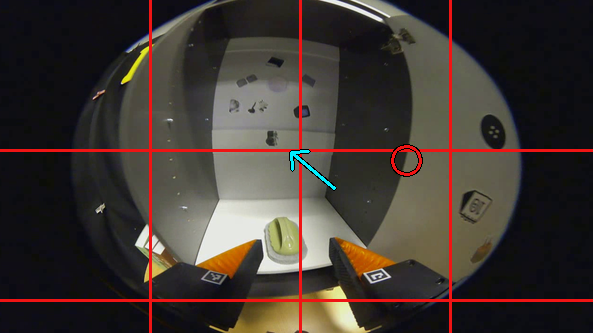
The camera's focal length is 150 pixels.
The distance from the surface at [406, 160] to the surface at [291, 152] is 32.2 cm.
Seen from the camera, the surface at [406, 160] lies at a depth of 18.3 cm.
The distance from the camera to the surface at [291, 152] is 44.7 cm.
